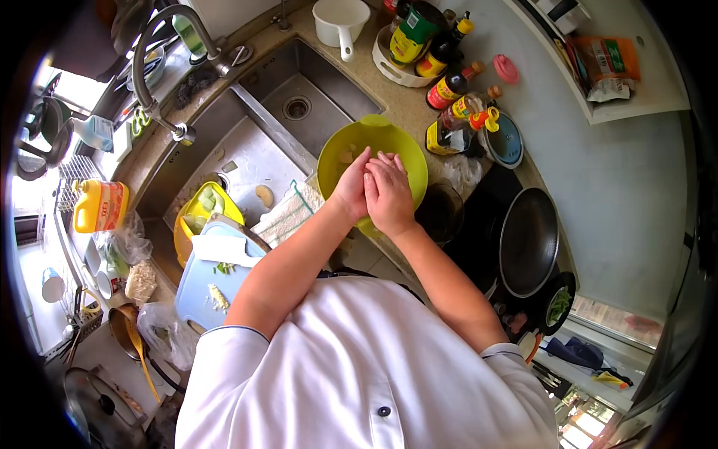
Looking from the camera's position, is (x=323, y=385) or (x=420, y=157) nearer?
(x=323, y=385)

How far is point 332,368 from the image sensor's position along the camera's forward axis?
20.3 cm

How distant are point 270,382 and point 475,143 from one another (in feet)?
2.321

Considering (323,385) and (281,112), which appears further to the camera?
(281,112)

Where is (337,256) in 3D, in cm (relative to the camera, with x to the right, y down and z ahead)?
(-14.7, 20.0, 128.1)

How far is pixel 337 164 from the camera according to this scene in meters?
0.520

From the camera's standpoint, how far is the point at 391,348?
250 mm

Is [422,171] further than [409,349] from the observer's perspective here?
Yes

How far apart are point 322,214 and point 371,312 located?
178 mm

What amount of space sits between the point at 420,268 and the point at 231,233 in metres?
0.440

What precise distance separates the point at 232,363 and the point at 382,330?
0.194 meters

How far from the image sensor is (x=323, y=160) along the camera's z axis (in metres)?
0.462

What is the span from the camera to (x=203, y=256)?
480 millimetres

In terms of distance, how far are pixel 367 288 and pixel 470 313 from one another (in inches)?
7.12

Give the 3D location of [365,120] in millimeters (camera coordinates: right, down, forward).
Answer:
(3, -213, 457)

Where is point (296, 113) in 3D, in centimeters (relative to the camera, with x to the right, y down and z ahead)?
(-25.9, -41.6, 79.2)

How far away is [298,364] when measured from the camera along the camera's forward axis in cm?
20.3

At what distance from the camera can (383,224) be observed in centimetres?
39.4

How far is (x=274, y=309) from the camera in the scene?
11.99 inches

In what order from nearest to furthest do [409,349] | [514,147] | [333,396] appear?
[333,396]
[409,349]
[514,147]

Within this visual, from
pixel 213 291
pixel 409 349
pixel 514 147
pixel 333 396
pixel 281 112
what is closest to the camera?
pixel 333 396

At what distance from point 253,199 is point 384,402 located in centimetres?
73.5

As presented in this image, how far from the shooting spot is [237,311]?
273 millimetres
